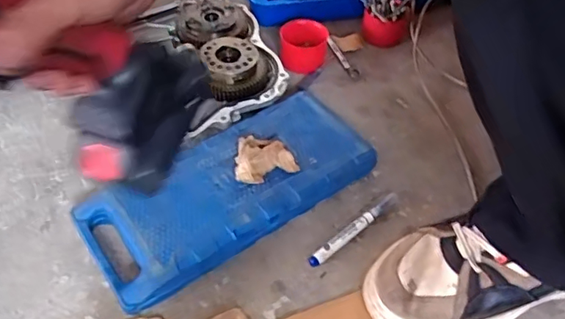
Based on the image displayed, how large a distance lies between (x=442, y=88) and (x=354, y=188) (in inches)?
9.30

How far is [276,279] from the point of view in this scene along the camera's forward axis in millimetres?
510

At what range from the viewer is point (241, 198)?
531 millimetres

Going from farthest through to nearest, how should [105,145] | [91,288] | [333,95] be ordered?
[333,95], [91,288], [105,145]

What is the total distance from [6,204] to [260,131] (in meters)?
0.293

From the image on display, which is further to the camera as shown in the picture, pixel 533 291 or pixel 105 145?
pixel 533 291

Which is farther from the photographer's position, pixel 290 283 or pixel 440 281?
pixel 290 283

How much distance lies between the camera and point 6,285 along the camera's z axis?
496mm

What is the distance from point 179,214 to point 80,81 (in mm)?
218

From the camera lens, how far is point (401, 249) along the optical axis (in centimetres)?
49.3

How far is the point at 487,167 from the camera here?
0.623 meters

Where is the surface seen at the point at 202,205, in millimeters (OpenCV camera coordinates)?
(-83, 48, 522)

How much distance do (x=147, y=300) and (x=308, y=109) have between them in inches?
12.02

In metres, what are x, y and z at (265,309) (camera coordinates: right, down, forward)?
(-0.016, 0.145, 0.490)

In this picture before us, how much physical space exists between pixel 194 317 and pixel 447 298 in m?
0.235

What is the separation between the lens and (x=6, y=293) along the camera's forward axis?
1.604 ft

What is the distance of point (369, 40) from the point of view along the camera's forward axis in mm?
780

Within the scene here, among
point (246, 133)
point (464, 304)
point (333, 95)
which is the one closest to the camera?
point (464, 304)

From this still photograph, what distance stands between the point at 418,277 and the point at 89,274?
323 millimetres

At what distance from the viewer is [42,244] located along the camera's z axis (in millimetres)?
529

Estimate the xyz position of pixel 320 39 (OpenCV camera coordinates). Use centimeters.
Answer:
(5.6, -17.8, 74.8)

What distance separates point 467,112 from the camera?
2.203ft
